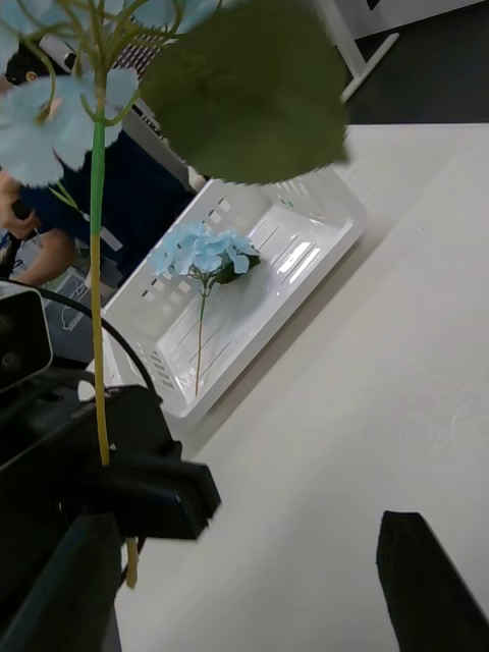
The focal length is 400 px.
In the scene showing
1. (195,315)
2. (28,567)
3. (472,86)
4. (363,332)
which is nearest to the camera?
(28,567)

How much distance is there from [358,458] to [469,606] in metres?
0.304

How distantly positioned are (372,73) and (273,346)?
2564 mm

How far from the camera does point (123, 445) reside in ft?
0.607

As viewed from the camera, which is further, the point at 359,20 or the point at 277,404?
the point at 359,20

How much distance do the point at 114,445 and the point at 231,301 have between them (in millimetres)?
454

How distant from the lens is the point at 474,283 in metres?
0.378

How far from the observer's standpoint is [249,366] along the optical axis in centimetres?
53.4

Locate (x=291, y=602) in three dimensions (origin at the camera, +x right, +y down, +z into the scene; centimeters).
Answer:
(4.5, 23.5, 33.8)

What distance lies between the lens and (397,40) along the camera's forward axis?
240.8 centimetres

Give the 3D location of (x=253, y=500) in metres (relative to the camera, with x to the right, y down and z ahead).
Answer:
(0.015, 0.182, 0.419)

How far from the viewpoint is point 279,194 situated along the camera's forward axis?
617 millimetres

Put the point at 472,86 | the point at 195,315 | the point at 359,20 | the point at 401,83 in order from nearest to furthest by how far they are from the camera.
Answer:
1. the point at 195,315
2. the point at 472,86
3. the point at 401,83
4. the point at 359,20

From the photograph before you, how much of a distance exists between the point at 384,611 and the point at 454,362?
20.6 centimetres

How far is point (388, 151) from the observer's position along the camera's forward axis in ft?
1.883

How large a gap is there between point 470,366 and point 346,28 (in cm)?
303.0

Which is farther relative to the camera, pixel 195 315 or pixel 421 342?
pixel 195 315

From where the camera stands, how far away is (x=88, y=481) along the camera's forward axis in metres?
0.157

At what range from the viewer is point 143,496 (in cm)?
15.2

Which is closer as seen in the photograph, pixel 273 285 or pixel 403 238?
pixel 403 238

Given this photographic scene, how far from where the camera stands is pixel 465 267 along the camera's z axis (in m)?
0.394

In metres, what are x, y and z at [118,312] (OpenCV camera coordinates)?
(-0.201, -0.025, 0.668)

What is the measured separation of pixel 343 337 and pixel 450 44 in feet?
7.680
